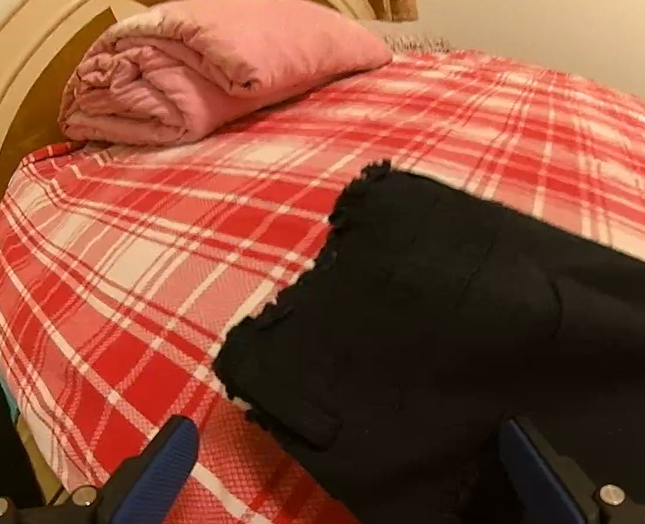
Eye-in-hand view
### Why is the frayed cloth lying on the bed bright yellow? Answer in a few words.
It's black, not yellow.

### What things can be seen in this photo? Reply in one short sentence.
A bed with a plaid cover, a folded pink blanket, a black cloth with a frayed edge, part of a headboard and two gripper fingers are in view.

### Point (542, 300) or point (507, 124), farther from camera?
point (507, 124)

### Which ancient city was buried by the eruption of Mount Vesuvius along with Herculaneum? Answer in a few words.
Pompeii

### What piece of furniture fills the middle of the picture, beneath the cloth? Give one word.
Bed

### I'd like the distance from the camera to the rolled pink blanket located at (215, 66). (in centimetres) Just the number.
38.8

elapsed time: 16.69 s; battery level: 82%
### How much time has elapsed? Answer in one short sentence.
The elapsed time is 16.69 s.

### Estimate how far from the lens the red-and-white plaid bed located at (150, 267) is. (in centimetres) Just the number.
24.3

